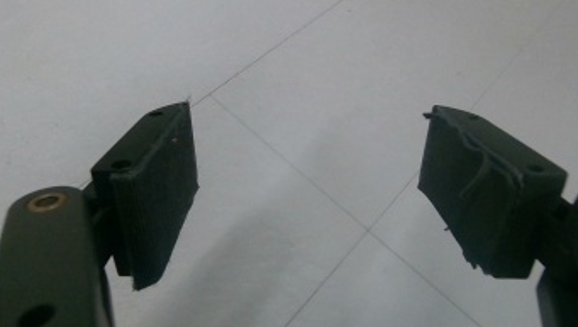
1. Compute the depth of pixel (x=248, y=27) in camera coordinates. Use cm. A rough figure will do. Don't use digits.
Nineteen centimetres
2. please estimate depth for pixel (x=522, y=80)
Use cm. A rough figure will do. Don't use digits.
Nineteen centimetres
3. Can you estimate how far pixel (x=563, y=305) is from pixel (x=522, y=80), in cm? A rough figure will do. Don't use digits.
Sixteen centimetres
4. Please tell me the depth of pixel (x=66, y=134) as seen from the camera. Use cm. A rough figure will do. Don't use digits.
Fifteen centimetres
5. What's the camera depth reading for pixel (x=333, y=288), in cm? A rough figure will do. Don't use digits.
Thirteen centimetres
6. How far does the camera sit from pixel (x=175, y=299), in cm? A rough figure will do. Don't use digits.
Twelve centimetres
